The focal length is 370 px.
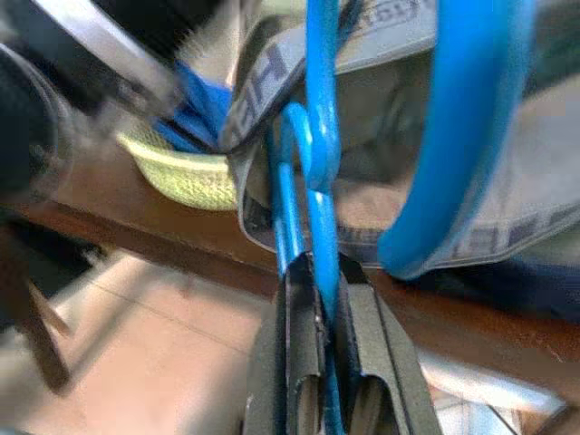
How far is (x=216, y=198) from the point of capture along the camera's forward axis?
0.49 meters

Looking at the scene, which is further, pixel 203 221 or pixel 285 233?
pixel 203 221

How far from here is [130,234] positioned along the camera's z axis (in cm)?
47.4

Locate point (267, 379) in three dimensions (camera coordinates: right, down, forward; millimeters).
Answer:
(-3, 30, 68)

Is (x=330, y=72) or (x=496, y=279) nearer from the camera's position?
(x=330, y=72)

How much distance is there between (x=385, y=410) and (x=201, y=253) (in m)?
0.40

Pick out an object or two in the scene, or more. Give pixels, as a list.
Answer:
- hanger [318,162]

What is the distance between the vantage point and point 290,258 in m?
0.12

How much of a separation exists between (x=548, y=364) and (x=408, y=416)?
0.38 m

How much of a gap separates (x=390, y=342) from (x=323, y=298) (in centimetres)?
1.8

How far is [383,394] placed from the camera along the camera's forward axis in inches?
2.60

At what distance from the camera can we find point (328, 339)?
8.3 cm

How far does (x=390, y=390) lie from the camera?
0.06 meters

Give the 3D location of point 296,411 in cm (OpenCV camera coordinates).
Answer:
(0.2, 3.5, 6.4)

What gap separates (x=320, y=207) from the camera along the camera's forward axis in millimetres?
86

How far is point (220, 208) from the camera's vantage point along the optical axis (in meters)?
0.51
